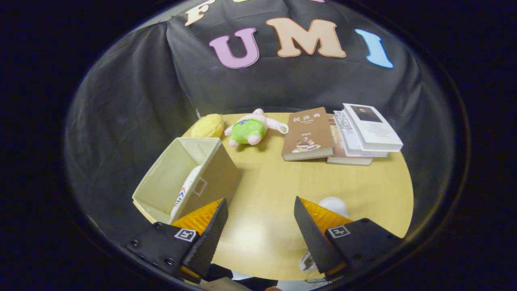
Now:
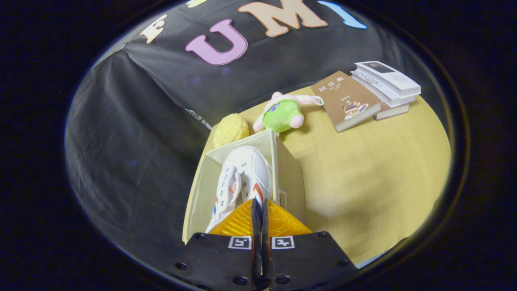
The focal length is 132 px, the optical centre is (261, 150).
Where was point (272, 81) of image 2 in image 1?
[266, 97]
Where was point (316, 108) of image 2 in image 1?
[279, 134]
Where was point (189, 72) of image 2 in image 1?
[202, 65]
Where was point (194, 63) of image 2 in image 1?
[209, 58]
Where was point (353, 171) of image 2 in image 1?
[275, 195]
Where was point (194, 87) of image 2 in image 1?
[201, 78]
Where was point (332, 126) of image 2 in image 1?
[281, 153]
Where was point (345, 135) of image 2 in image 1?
[289, 165]
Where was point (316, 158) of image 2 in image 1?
[254, 174]
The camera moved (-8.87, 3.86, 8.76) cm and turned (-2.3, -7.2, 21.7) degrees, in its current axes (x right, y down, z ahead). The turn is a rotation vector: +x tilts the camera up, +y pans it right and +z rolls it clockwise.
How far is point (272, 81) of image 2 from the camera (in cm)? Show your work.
Match in image 1: (266, 97)
Lens distortion: too large to triangulate
Depth by eye ≈ 64.7 cm
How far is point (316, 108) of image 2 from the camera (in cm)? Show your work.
Match in image 1: (279, 134)
Lens distortion: too large to triangulate
Depth by eye ≈ 42.4 cm
